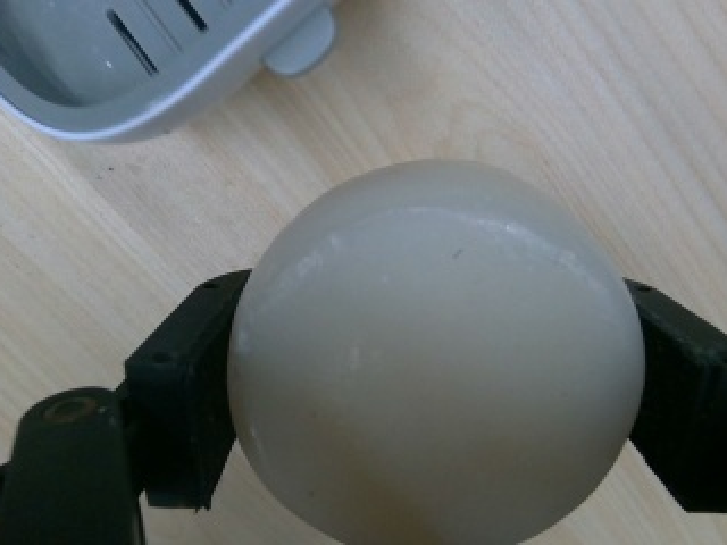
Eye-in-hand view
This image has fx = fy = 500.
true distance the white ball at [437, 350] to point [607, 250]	132 mm.
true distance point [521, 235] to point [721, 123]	148 mm.
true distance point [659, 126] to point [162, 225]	175 mm.
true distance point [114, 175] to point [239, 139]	45 mm.
